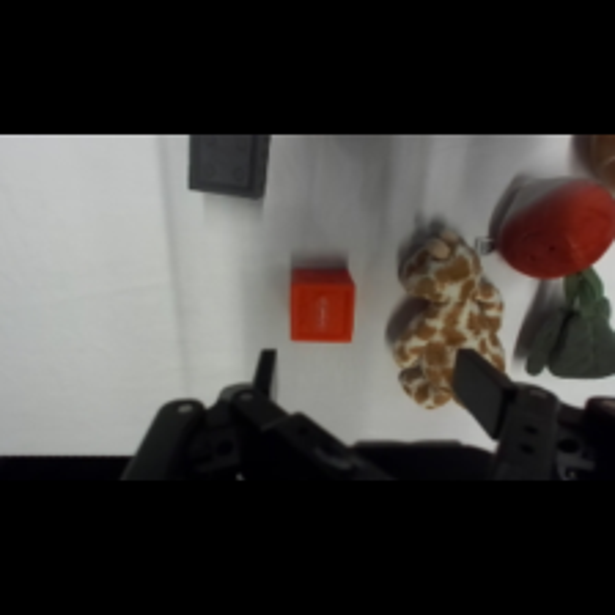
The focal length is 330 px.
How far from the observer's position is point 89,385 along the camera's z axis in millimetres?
388

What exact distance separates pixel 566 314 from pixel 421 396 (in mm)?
151

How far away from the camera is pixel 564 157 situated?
0.964 feet

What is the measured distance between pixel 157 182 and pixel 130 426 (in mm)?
294

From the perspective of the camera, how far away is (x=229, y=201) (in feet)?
1.023

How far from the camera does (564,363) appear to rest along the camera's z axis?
12.27 inches

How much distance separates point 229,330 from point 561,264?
0.306 metres

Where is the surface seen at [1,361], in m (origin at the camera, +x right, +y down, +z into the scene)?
(-0.349, 0.056, 0.377)

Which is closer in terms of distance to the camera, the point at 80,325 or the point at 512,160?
the point at 512,160

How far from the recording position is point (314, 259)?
33.0 centimetres

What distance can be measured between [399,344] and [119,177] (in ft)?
0.997

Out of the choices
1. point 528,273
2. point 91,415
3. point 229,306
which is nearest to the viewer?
point 528,273

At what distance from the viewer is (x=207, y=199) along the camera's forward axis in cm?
31.1

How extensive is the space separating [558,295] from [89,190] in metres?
0.471

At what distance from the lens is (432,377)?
0.326m

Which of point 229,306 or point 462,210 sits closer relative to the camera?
point 462,210

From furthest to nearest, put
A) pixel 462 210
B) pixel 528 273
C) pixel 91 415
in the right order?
1. pixel 91 415
2. pixel 462 210
3. pixel 528 273

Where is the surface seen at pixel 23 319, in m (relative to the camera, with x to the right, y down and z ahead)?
(-0.308, 0.009, 0.358)

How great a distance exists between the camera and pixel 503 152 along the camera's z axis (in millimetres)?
293

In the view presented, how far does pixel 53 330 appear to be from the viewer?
0.363m

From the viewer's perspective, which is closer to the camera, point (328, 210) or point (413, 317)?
point (328, 210)

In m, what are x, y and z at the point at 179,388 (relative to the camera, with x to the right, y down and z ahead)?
(-0.151, 0.090, 0.388)

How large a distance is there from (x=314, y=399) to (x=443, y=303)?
18.6 centimetres
